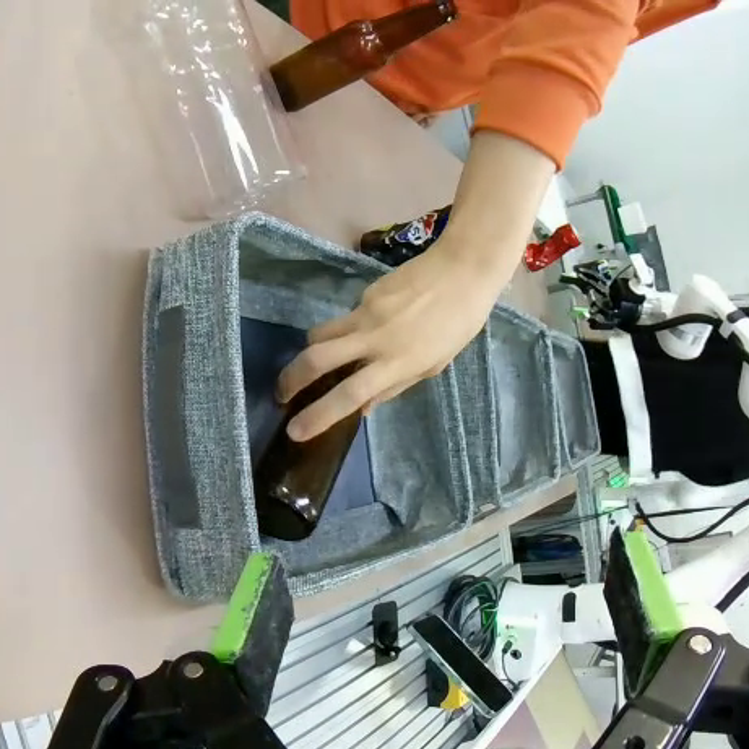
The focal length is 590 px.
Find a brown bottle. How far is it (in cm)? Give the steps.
Location: (296, 475)
Opposite edges: (275, 435), (342, 464)
Size in the image = sqrt((342 - 275)**2 + (464 - 435)**2) = 73 px
Physical size ~ 5.2 cm
Distance from the camera = focal length * physical size / size in the image = 590 * 5.2 / 73 = 42.0 cm
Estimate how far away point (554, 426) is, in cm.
80.4
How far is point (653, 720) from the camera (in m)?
0.068
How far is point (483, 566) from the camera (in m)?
1.085
